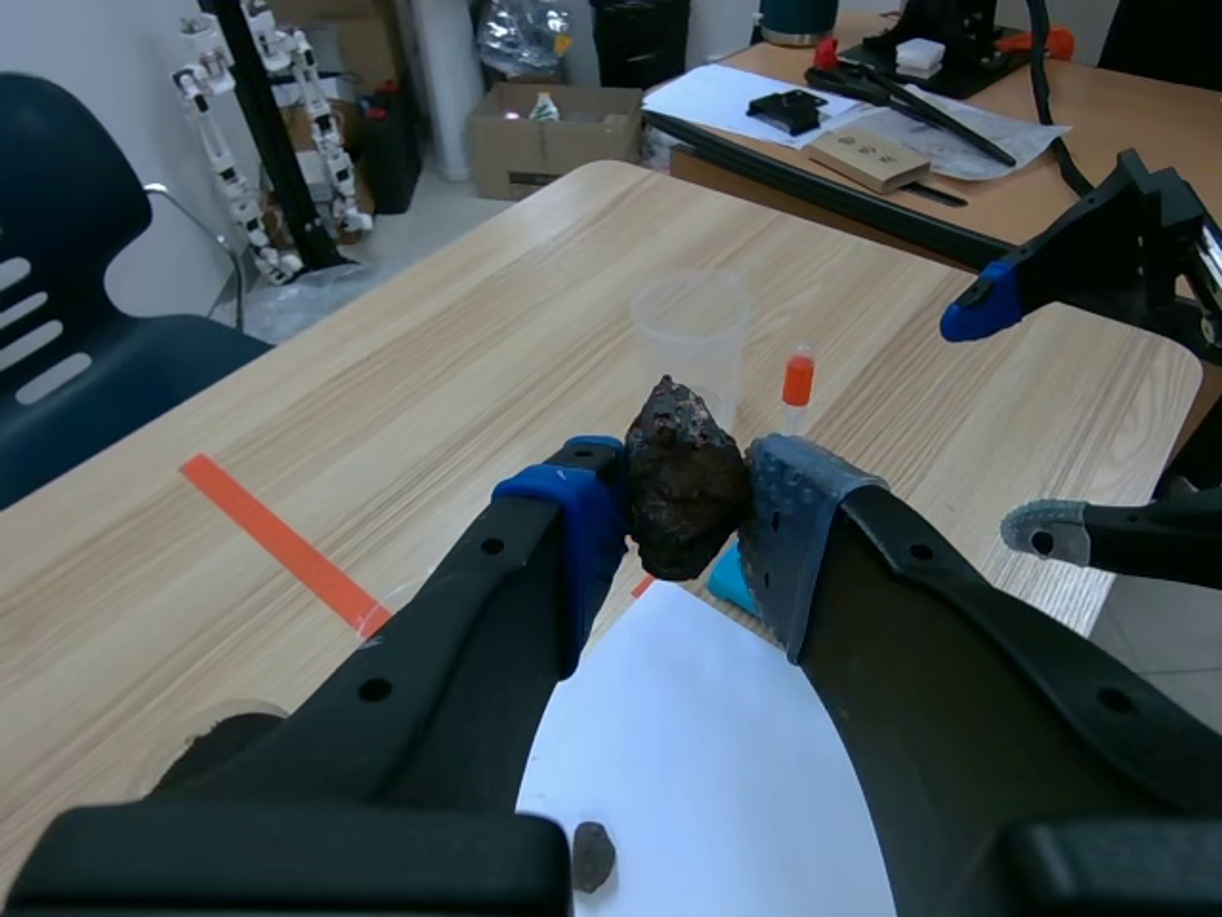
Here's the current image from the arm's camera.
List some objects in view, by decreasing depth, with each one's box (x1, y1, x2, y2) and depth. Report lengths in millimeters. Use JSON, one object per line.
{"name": "cardboard box", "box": [468, 84, 642, 201], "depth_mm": 2089}
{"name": "clear plastic bag", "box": [214, 264, 401, 344], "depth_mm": 1652}
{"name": "white humanoid robot", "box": [172, 0, 372, 283], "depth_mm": 1527}
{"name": "dark blue chair", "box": [0, 75, 271, 508], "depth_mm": 1018}
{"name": "white paper sheet", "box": [643, 65, 859, 149], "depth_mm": 913}
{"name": "white paper sheet", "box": [844, 86, 1071, 181], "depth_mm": 787}
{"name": "small wooden box", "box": [804, 124, 930, 193], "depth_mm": 744}
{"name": "clear plastic cup", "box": [632, 269, 754, 430], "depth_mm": 508}
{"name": "blue plastic object", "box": [708, 541, 758, 617], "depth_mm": 417}
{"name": "white paper sheet", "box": [517, 583, 895, 917], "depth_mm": 358}
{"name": "tube with orange cap", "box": [781, 344, 817, 436], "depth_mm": 329}
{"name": "small dark stone", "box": [573, 821, 617, 894], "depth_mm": 321}
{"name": "blue plastic object", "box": [939, 262, 1023, 342], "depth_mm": 296}
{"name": "small dark stone", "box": [626, 376, 750, 581], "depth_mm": 138}
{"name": "blue plastic object", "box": [493, 437, 628, 678], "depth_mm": 124}

